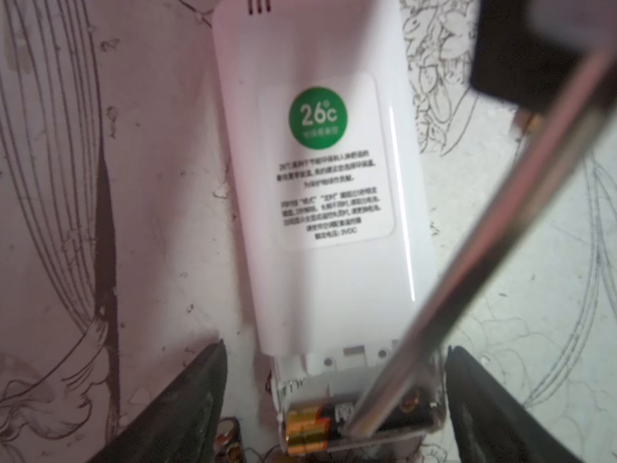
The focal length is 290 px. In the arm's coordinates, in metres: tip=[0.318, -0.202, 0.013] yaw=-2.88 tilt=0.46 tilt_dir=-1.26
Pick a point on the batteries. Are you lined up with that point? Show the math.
Batteries: pixel (321, 427)
Where the gripper would land: (331, 365)
Error right in the picture ≈ -0.003 m
Error up in the picture ≈ -0.014 m
Picture right, in the arm's axes = (cos(yaw), sin(yaw)) = (cos(-2.88), sin(-2.88)) = (-0.966, -0.259)
Picture up, in the arm's axes = (-sin(yaw), cos(yaw)) = (0.259, -0.966)
Move = error right * picture right + error up * picture up = -0.003 * (-0.966, -0.259) + (-0.014) * (0.259, -0.966) = (-0.001, 0.014) m
Goal = tip + move = (0.318, -0.202) + (-0.001, 0.014) = (0.317, -0.188) m
Distance to move = sqrt((-0.001)^2 + 0.014^2) = 0.014 m
Lined up (within 0.02 m)? 0.014 < 0.02, so yes
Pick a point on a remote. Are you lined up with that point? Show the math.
Remote: pixel (329, 169)
Where the gripper would land: (331, 365)
Error right in the picture ≈ 0.000 m
Error up in the picture ≈ 0.058 m
Picture right, in the arm's axes = (cos(yaw), sin(yaw)) = (cos(-2.88), sin(-2.88)) = (-0.966, -0.259)
Picture up, in the arm's axes = (-sin(yaw), cos(yaw)) = (0.259, -0.966)
Move = error right * picture right + error up * picture up = 0.000 * (-0.966, -0.259) + 0.058 * (0.259, -0.966) = (0.015, -0.056) m
Goal = tip + move = (0.318, -0.202) + (0.015, -0.056) = (0.333, -0.258) m
Distance to move = sqrt(0.015^2 + (-0.056)^2) = 0.058 m
Lined up (within 0.02 m)? 0.058 >= 0.02, so no
